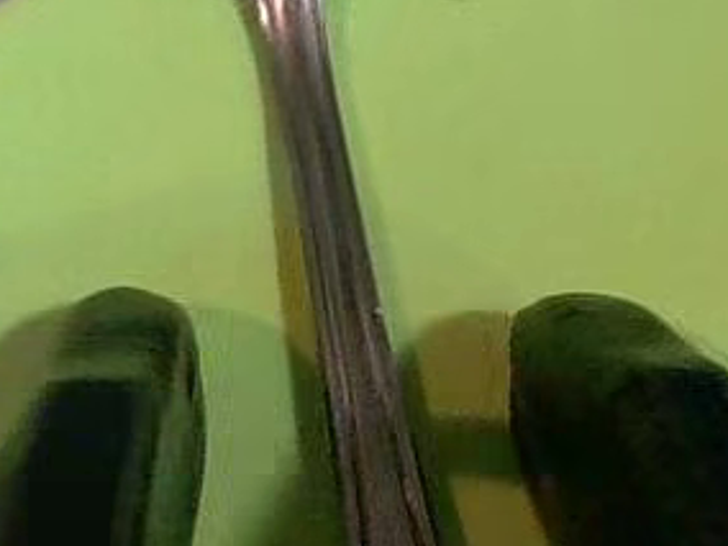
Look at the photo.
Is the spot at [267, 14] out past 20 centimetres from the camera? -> No.
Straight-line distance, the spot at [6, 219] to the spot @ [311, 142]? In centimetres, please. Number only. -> 3.3
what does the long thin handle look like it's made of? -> Shiny metal, probably steel
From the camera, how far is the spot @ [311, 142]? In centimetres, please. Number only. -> 11.1
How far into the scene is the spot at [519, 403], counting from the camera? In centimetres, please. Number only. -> 10.1
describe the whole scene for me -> A long, narrow metal handle with ridged edges runs from the top of the view down to the bottom, lying on a plain yellow-green surface. Two dark, rounded gripper fingertips come in from the lower left and lower right, one on each side of it. The image is blurry, and there are soft shadows around the handle and fingers.
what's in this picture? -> A close-up of a metal utensil-like handle on a green surface, sitting between two dark gripper fingers.
